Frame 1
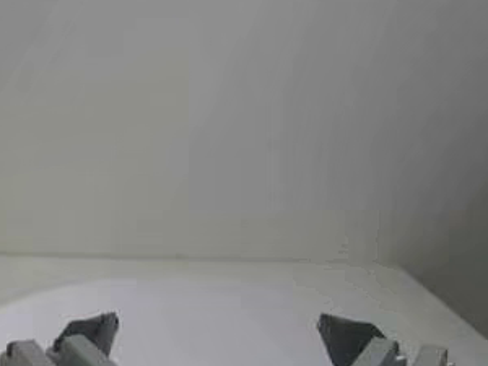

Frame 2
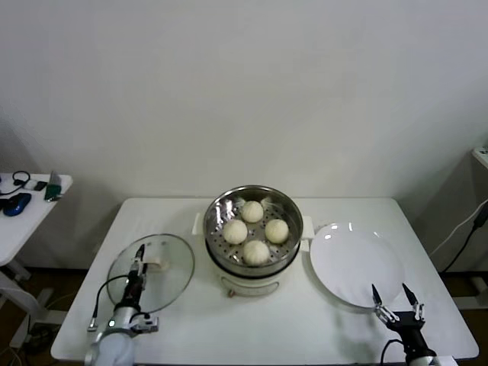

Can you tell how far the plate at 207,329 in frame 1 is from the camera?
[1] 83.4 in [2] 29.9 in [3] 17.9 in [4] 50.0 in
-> [3] 17.9 in
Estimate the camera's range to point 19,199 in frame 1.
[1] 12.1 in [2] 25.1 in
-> [2] 25.1 in
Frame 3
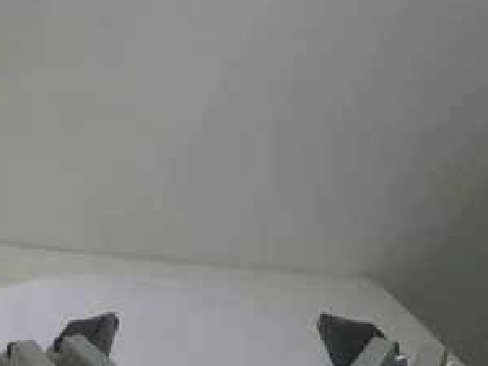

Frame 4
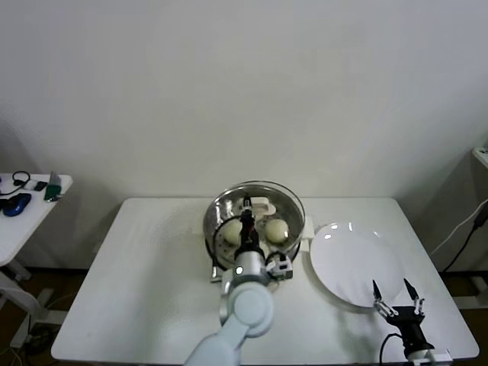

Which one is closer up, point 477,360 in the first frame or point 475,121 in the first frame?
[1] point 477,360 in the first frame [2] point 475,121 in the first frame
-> [1] point 477,360 in the first frame
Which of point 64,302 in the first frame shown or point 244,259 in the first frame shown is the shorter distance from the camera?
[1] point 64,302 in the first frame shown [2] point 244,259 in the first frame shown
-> [1] point 64,302 in the first frame shown
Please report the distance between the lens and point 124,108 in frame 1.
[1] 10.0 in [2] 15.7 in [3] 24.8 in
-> [3] 24.8 in
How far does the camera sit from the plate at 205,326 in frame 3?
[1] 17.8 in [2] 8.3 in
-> [1] 17.8 in
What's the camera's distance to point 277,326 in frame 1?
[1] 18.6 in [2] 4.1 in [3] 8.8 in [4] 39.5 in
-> [1] 18.6 in
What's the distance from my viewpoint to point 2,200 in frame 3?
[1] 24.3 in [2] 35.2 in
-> [1] 24.3 in
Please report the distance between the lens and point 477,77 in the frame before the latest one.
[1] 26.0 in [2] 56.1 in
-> [1] 26.0 in
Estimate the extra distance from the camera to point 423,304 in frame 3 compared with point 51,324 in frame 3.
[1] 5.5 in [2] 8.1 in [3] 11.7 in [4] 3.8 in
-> [3] 11.7 in
